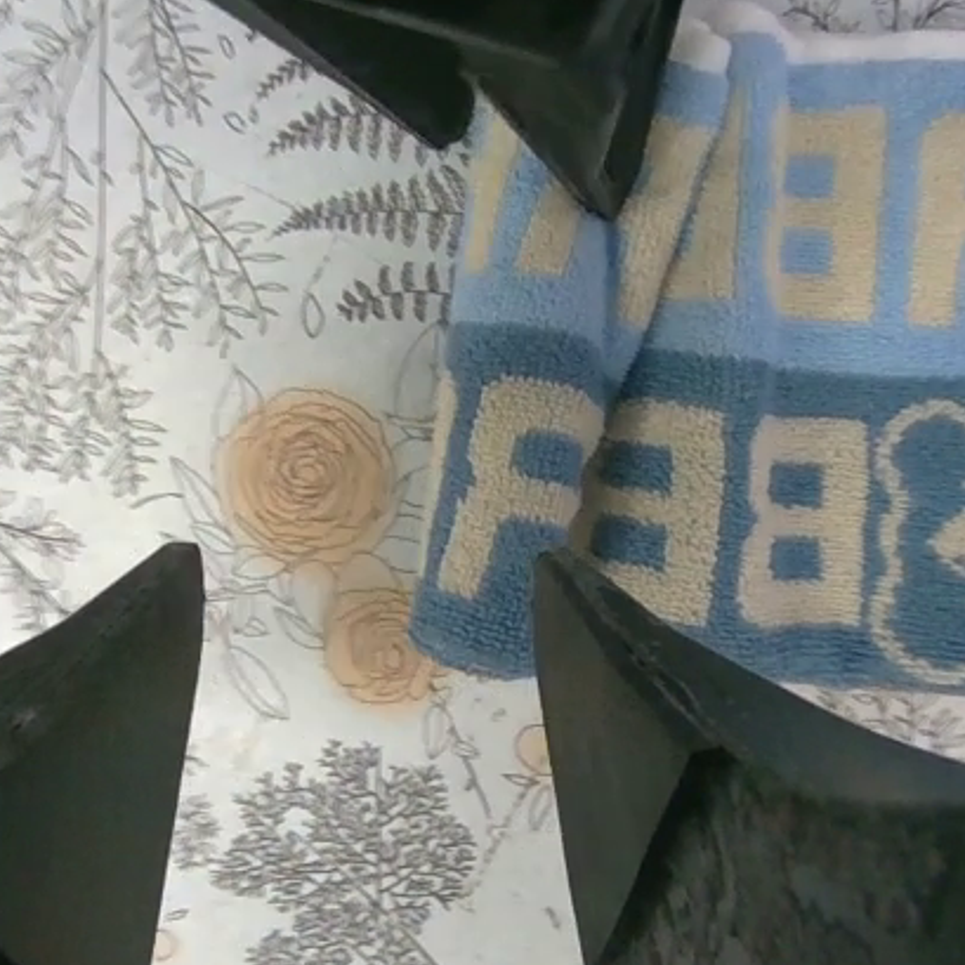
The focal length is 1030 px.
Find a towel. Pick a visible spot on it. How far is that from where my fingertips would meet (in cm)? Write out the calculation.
Where the fingertips would meet: at (364, 566), depth ≈ 14.9 cm
Towel: at (921, 399), depth ≈ 19.8 cm
Forward = object depth - fingertip depth = 19.8 - 14.9 = 4.9 cm
Right of the fingertips ≈ 10.8 cm
Down from the fingertips ≈ -2.6 cm
Distance = sqrt(forward^2 + right^2 + down^2) = sqrt(4.9^2 + 10.8^2 + (-2.6)^2) = 12.1 cm
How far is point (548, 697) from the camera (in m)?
0.131
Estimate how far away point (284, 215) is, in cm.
22.7
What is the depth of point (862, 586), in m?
0.200
